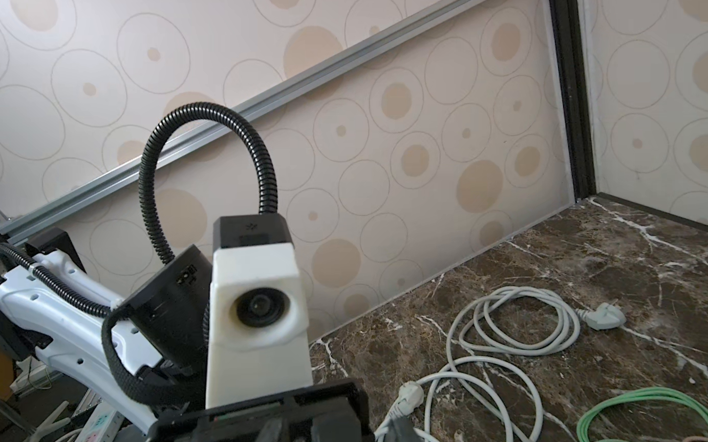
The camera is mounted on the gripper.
Please report the distance between the lens and the point at (182, 276). Answer in a sentence.
That's 8.3 in.
How long would a straight line from the point at (622, 144) to the point at (347, 156) be? Tell me briefly.
About 20.0 in, straight-line.
I need to know if the point at (200, 53) is closer than 10 in to the camera.
no
The point at (622, 144) vs the point at (492, 325): is the first one farther from the camera?
yes
